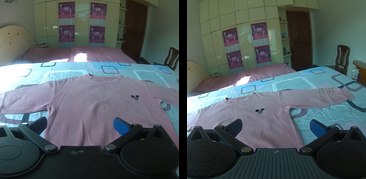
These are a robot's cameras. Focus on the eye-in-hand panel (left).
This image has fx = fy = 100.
Question: What's the camera's distance to the spot at pixel (87, 22)?
Answer: 210 cm

Question: What's the camera's distance to the cream arched headboard located at (6, 46)?
Answer: 99 cm

Question: What's the camera's distance to the spot at pixel (83, 40)?
Answer: 237 cm

Question: What's the camera's distance to the spot at pixel (119, 45)?
Answer: 284 cm

Question: What's the camera's distance to the spot at pixel (62, 43)?
Answer: 235 cm

Question: What's the camera's distance to the spot at pixel (89, 99)?
Answer: 41 cm

